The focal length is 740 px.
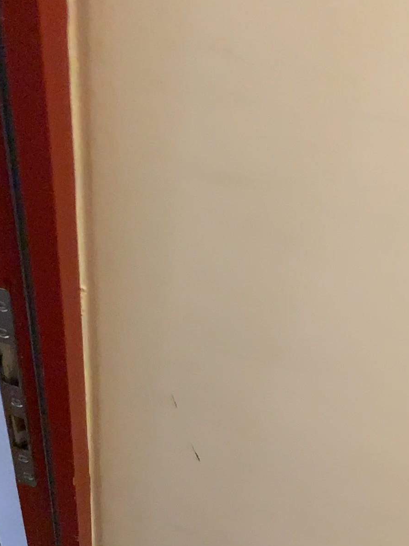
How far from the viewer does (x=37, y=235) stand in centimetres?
36

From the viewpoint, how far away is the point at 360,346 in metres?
0.40

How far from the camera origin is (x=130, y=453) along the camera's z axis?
0.54 m

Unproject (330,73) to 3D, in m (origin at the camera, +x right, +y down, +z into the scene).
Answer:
(0.05, -0.08, 0.29)

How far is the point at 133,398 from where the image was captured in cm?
49

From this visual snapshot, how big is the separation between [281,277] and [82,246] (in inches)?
4.3

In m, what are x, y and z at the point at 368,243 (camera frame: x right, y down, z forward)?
(0.08, -0.01, 0.35)

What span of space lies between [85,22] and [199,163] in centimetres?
8

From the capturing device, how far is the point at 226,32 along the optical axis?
29 cm

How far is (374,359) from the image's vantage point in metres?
0.40

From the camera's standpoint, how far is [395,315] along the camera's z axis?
376 mm

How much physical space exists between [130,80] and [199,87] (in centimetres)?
3

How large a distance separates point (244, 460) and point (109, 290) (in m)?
0.17

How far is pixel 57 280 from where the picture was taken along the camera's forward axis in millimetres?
385

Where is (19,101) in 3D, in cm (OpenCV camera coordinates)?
(-8, -7, 31)

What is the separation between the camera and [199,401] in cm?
47
